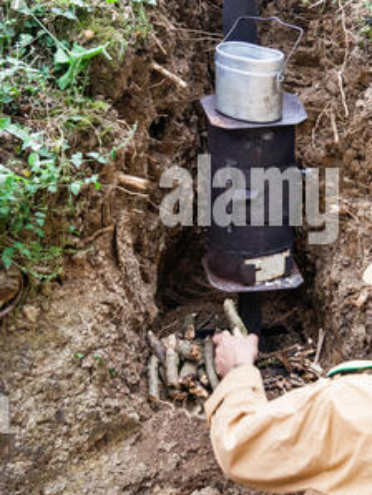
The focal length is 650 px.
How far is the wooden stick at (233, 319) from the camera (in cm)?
377.5
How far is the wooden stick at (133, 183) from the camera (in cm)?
332.4
